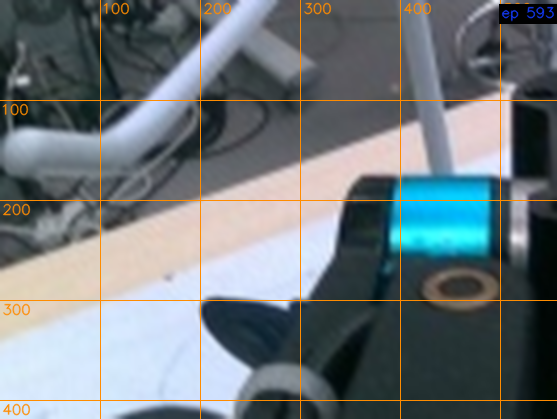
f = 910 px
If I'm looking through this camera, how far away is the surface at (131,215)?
about 1593 mm
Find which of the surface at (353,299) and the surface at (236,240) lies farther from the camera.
the surface at (236,240)
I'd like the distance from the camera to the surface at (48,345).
about 389 mm
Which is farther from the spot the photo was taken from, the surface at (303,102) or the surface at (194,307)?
the surface at (303,102)
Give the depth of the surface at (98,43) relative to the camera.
about 1674 mm
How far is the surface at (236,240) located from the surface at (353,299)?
about 346 mm
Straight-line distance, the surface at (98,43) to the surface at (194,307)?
about 1359 mm
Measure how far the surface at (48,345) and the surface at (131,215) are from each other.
about 1213 mm
